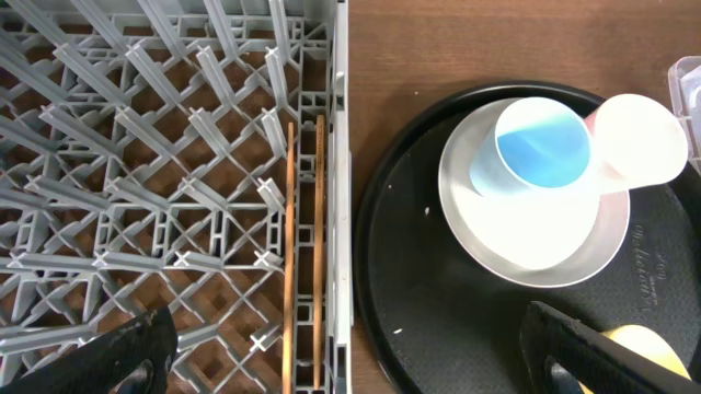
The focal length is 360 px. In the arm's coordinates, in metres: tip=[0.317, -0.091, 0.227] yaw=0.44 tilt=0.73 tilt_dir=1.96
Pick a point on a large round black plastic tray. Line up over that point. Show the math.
Large round black plastic tray: pixel (441, 311)
Where the gripper would land: (337, 308)
Error right in the image ≈ 0.097 m
Error up in the image ≈ -0.005 m
Image right, in the arm's axes = (cos(yaw), sin(yaw)) = (cos(0.44), sin(0.44)) = (0.905, 0.426)
Image up, in the arm's axes = (-sin(yaw), cos(yaw)) = (-0.426, 0.905)
Move = error right · image right + error up · image up = 0.097 · (0.905, 0.426) + (-0.005) · (-0.426, 0.905) = (0.090, 0.037) m
Target = tip + move = (0.317, -0.091) + (0.090, 0.037) = (0.407, -0.054) m
Distance to move = √(0.090² + 0.037²) = 0.097 m
Lined up to begin with (within 0.02 m)? 0.097 ≥ 0.02, so no
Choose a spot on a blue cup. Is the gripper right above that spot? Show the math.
Blue cup: pixel (531, 160)
Where the gripper would land: (337, 308)
Error right in the image ≈ 0.168 m
Error up in the image ≈ 0.124 m
Image right, in the arm's axes = (cos(yaw), sin(yaw)) = (cos(0.44), sin(0.44)) = (0.905, 0.426)
Image up, in the arm's axes = (-sin(yaw), cos(yaw)) = (-0.426, 0.905)
Move = error right · image right + error up · image up = 0.168 · (0.905, 0.426) + 0.124 · (-0.426, 0.905) = (0.099, 0.184) m
Target = tip + move = (0.317, -0.091) + (0.099, 0.184) = (0.416, 0.093) m
Distance to move = √(0.099² + 0.184²) = 0.209 m
Lined up (within 0.02 m)? 0.209 ≥ 0.02, so no
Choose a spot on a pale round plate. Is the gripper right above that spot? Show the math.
Pale round plate: pixel (543, 240)
Where the gripper would land: (337, 308)
Error right in the image ≈ 0.201 m
Error up in the image ≈ 0.062 m
Image right, in the arm's axes = (cos(yaw), sin(yaw)) = (cos(0.44), sin(0.44)) = (0.905, 0.426)
Image up, in the arm's axes = (-sin(yaw), cos(yaw)) = (-0.426, 0.905)
Move = error right · image right + error up · image up = 0.201 · (0.905, 0.426) + 0.062 · (-0.426, 0.905) = (0.155, 0.142) m
Target = tip + move = (0.317, -0.091) + (0.155, 0.142) = (0.472, 0.051) m
Distance to move = √(0.155² + 0.142²) = 0.210 m
Lined up (within 0.02 m)? 0.210 ≥ 0.02, so no
